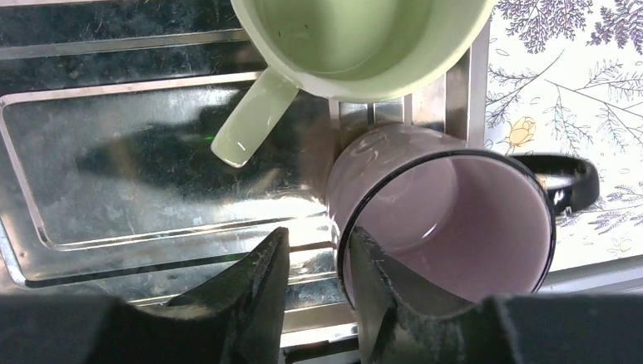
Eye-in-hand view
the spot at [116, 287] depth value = 220 mm.
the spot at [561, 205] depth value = 246 mm.
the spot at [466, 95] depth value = 212 mm.
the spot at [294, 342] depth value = 240 mm.
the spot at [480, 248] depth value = 176 mm.
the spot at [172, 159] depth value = 204 mm.
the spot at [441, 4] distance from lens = 136 mm.
